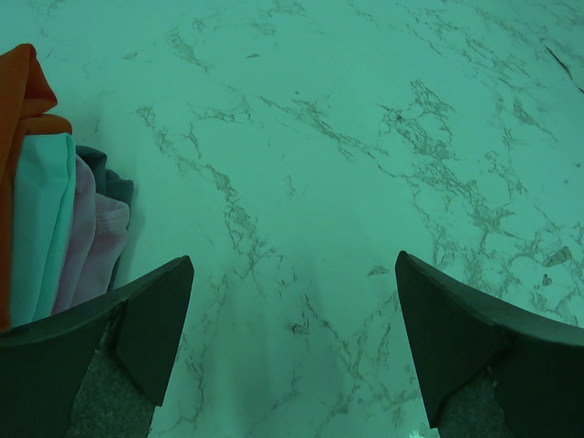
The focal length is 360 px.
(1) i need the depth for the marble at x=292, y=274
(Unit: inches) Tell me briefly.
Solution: Looks like 8.9 inches.
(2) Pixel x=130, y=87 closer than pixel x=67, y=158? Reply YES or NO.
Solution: NO
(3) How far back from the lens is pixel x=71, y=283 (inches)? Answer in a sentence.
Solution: The camera is 6.9 inches from pixel x=71, y=283.
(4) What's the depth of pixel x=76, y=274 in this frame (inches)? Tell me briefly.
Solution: Somewhere near 7.1 inches.
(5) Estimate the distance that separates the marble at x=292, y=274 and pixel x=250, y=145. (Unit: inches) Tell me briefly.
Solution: Around 4.3 inches.
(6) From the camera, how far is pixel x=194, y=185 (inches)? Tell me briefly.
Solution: Somewhere near 10.1 inches.
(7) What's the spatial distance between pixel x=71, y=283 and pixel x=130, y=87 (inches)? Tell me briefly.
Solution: Looks like 7.6 inches.
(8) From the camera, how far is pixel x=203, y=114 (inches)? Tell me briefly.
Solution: 11.4 inches.
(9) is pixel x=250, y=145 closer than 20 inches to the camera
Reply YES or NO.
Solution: YES
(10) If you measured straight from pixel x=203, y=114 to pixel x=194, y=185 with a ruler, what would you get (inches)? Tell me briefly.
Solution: Just about 2.8 inches.
